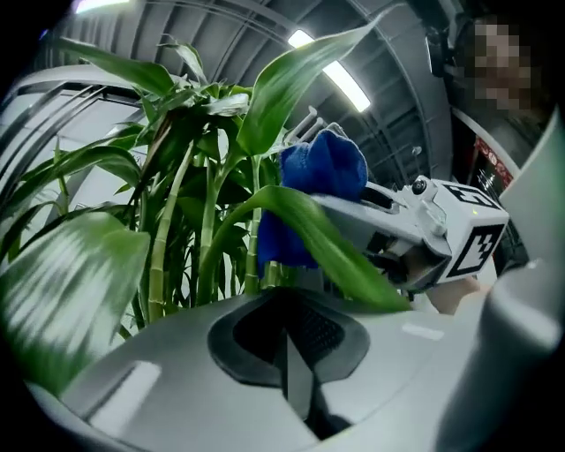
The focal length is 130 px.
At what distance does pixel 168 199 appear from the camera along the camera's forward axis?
116mm

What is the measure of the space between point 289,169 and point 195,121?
0.115 m

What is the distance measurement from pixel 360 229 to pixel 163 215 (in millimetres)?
179

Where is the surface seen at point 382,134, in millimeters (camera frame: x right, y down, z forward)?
(1619, -1435, 1590)

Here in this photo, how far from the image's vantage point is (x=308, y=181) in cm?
10.1

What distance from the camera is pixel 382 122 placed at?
4.685 feet

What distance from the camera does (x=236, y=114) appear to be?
0.164 metres

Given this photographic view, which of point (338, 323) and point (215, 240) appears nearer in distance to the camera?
point (338, 323)

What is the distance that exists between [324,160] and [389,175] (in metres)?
3.262

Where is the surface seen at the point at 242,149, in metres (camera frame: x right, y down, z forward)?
(-0.061, -0.116, 0.188)

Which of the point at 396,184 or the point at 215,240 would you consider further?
the point at 396,184

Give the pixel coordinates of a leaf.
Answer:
(327, 237)

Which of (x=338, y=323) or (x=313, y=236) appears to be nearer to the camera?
(x=338, y=323)

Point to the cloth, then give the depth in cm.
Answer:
(319, 172), 9.5 cm

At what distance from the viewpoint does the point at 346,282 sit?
0.085m

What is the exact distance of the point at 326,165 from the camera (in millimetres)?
91

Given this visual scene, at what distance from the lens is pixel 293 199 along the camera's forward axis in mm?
108

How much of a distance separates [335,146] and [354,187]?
0.035m

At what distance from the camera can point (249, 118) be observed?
0.131 meters
